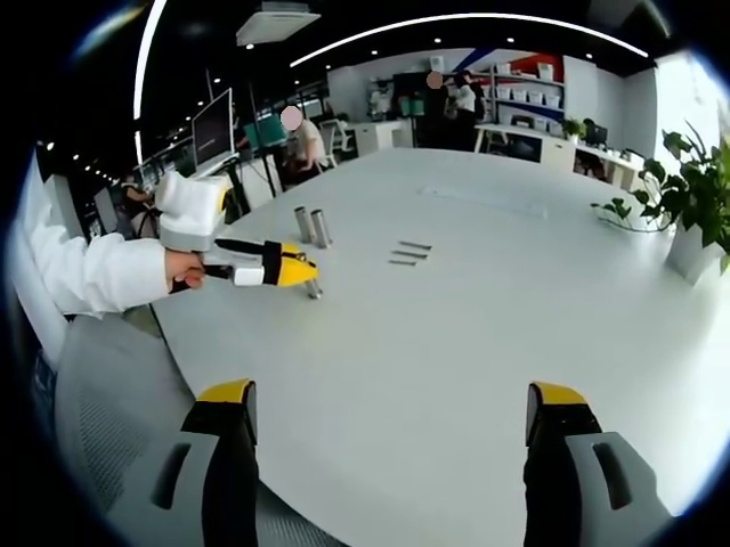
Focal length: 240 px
Is it the case that pixel (x=419, y=198) is closer to the camera than pixel (x=565, y=304)? Write 1 for yes and 0 for no. 0
Quick one: depth of pixel (x=297, y=157) (inches)? Digits only. 80.9
Along the camera's viewing axis, how much farther is pixel (x=463, y=287) than pixel (x=372, y=337) (inches)? Digits only. 1.5
Determine the distance from pixel (x=463, y=287) to pixel (x=550, y=278). Give it in inches. Digits only. 5.2
In the actual world, pixel (x=419, y=198) is how far from pixel (x=398, y=130) (inches)? Digits only. 142.1
How far away from the viewer does pixel (x=398, y=130) sit (inches)? Digits only. 132.3
